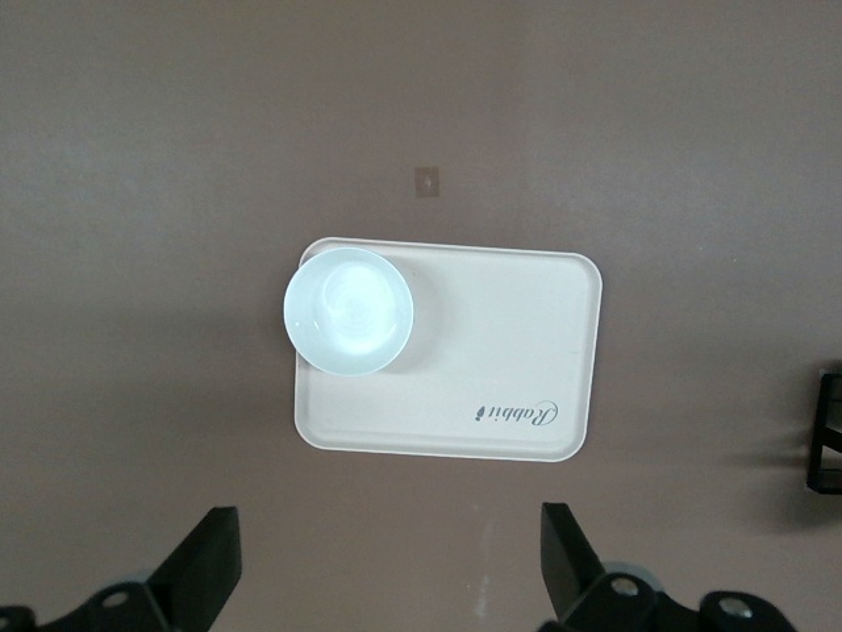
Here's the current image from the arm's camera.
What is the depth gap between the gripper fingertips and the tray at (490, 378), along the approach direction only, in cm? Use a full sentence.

The gripper's remaining advance to be level with the tray is 36.9 centimetres.

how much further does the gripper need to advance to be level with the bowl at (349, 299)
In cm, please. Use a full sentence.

For the fingertips to be even with the bowl, the arm must advance 34.6 centimetres.

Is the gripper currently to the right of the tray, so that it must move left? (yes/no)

No.

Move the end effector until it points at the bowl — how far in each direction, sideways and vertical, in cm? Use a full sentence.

The in-plane displacement between the gripper axis and the bowl amounts to 6.5 centimetres left and 5.4 centimetres up.

